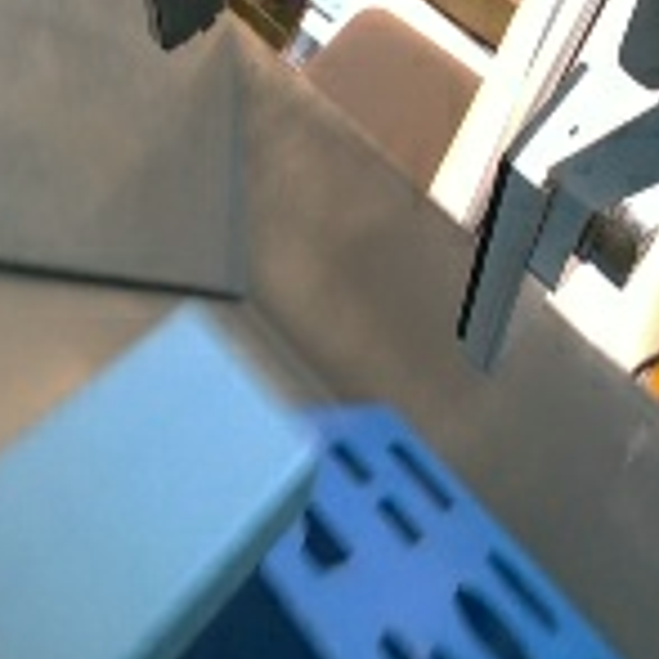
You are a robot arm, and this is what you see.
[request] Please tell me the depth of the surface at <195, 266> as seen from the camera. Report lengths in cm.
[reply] 54.5
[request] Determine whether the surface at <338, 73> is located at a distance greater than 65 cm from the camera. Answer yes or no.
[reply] yes
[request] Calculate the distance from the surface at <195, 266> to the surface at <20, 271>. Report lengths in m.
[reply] 0.170
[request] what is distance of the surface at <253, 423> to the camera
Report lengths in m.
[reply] 0.166
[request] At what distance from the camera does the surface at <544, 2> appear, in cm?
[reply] 59.9
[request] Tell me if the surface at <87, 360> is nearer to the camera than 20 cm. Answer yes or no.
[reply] no
